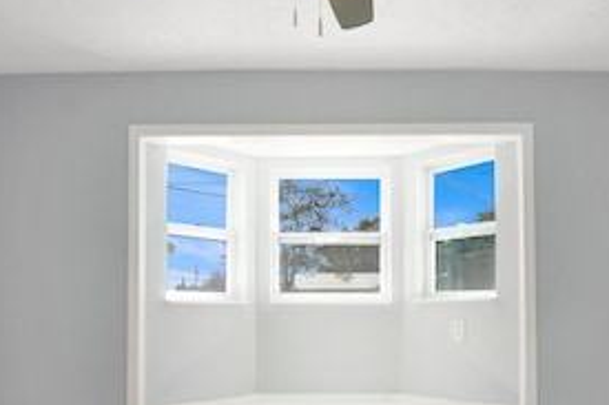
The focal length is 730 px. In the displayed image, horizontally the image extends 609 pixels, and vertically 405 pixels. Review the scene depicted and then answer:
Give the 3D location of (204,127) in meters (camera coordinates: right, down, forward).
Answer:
(-0.52, -0.39, 4.01)

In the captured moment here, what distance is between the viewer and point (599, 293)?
148 inches

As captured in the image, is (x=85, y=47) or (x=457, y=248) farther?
(x=457, y=248)

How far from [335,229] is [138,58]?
5.51 feet

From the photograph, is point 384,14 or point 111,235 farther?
point 111,235

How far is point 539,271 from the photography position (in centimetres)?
381

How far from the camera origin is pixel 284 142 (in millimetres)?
4198

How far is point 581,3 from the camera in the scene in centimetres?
312

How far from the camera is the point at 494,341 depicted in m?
4.01

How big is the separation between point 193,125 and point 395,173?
4.72 ft

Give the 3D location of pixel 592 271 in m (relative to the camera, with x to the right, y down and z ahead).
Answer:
(1.54, 0.37, 3.79)

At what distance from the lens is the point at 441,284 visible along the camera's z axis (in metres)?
4.51

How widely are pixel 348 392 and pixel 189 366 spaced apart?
42.4 inches

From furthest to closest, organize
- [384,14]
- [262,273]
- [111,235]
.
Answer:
[262,273] > [111,235] > [384,14]

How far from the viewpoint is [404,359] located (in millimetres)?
4613

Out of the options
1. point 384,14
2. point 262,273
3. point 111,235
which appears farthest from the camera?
point 262,273

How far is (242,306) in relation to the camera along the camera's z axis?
4607 millimetres

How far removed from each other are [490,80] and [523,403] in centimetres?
174

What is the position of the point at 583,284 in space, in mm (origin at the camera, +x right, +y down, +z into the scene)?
(1490, 439, 3778)

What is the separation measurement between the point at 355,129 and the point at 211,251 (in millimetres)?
1264

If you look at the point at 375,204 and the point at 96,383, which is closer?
the point at 96,383

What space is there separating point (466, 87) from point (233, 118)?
1258 millimetres

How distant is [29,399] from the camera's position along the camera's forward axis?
3841mm
